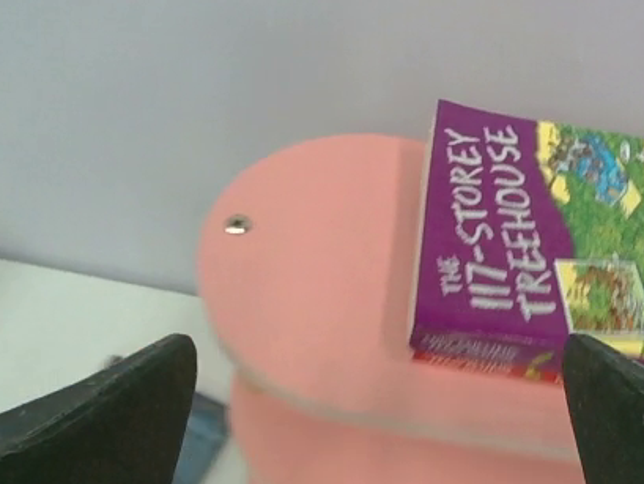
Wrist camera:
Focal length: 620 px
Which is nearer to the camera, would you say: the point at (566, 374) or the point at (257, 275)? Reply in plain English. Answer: It's the point at (566, 374).
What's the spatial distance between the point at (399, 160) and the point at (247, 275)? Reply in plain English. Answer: I'd say 11.7 cm.
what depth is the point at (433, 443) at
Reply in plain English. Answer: That's 41.4 cm.
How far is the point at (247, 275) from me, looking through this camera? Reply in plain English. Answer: 30.8 cm from the camera.
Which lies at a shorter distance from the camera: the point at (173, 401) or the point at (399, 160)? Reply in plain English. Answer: The point at (173, 401) is closest.
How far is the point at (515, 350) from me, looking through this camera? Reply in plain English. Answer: Depth: 25.3 cm.
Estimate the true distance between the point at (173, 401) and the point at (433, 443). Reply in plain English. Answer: My estimate is 31.7 cm.
